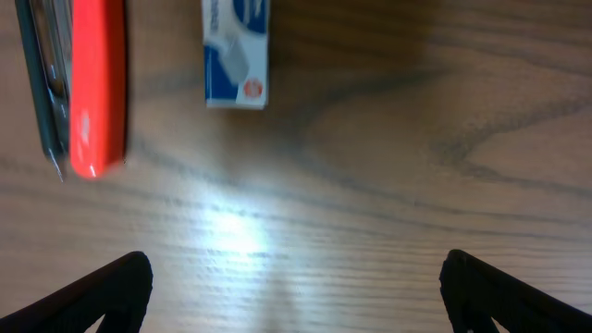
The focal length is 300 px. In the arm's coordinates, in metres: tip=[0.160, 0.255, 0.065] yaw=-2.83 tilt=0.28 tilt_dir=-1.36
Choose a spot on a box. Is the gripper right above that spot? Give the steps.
Box: at (235, 18)
Where the gripper would land: (290, 205)
Offset right in the picture ≈ -0.025 m
Offset up in the picture ≈ 0.094 m
Picture right, in the arm's axes = (cos(yaw), sin(yaw)) = (cos(-2.83), sin(-2.83)) = (-0.952, -0.307)
Picture up, in the arm's axes = (-sin(yaw), cos(yaw)) = (0.307, -0.952)
Move = offset right × picture right + offset up × picture up = -0.025 × (-0.952, -0.307) + 0.094 × (0.307, -0.952) = (0.053, -0.082) m
Goal = tip + move = (0.160, 0.255) + (0.053, -0.082) = (0.213, 0.173) m
Length of the move = √(0.053² + (-0.082)²) = 0.098 m
Lined up (within 0.02 m)? 0.098 ≥ 0.02, so no
